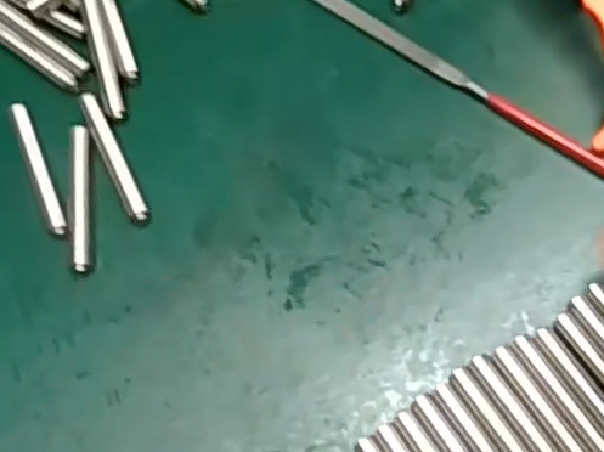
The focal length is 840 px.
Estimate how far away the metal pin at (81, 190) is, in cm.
31.5
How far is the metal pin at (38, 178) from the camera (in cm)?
31.9
